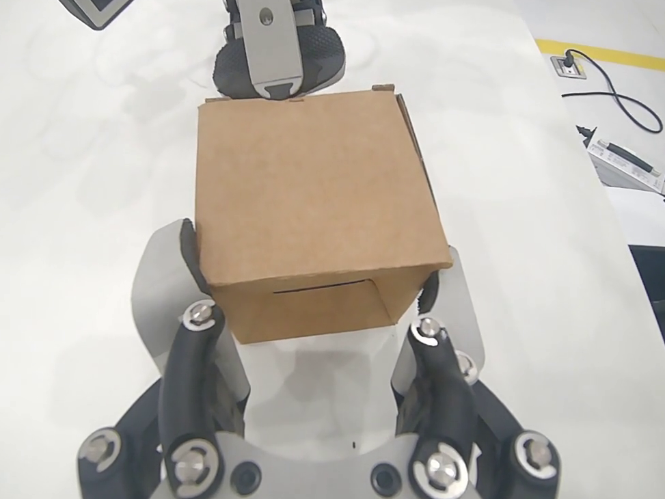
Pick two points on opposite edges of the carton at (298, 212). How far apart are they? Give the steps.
Actual size: about 8.4 cm
Edge pixels: (196, 225), (433, 197)
Size in pixels = sqrt((433 - 196)^2 + (225 - 197)^2) = 239 px
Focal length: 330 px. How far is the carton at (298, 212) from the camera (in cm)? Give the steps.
Depth = focal length * actual size / size in pixels = 330 * 8.4 / 239 = 11.6 cm
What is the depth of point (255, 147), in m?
0.125
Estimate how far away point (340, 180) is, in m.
0.119
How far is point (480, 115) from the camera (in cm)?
25.5
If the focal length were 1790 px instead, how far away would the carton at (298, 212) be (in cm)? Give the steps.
Depth = focal length * actual size / size in pixels = 1790 * 8.4 / 239 = 62.9 cm
